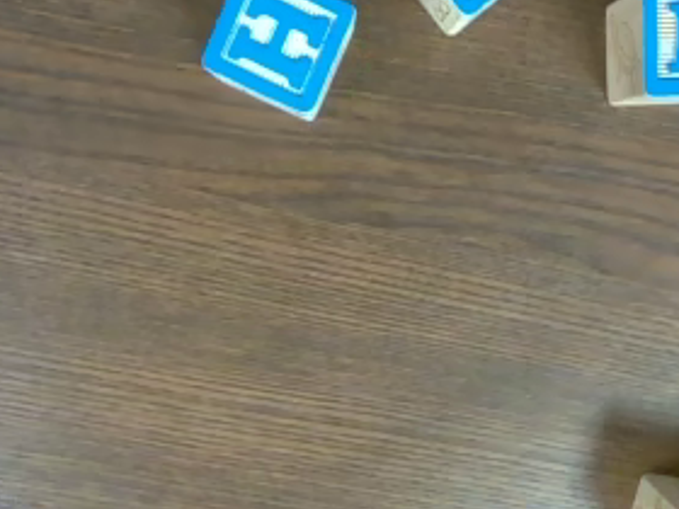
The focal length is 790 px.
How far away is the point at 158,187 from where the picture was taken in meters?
0.239

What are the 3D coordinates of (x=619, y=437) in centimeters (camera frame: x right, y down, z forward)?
(9.1, 6.0, 24.5)

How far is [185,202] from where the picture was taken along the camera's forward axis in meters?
0.239

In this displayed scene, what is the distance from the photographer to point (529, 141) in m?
0.237

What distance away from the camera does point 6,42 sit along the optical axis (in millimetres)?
235

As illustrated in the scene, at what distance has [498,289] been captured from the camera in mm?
241

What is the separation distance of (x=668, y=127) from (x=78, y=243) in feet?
0.593

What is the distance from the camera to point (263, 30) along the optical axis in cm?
20.4

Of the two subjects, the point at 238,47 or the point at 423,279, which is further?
the point at 423,279

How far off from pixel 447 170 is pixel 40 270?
12.2 cm

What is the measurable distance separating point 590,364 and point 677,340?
30 millimetres

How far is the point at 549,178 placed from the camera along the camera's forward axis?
23.8 centimetres

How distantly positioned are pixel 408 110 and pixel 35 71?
0.346 feet

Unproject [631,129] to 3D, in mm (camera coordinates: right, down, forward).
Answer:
(91, -39, 236)

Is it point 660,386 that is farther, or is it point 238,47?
point 660,386

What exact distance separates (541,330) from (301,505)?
9.3 centimetres

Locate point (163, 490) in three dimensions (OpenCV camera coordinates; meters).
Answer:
(-0.053, 0.072, 0.247)

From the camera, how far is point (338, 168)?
0.238 metres

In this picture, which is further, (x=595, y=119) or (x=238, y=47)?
(x=595, y=119)

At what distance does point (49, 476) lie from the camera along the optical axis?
24.7cm

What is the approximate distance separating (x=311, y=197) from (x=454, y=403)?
7.8 centimetres
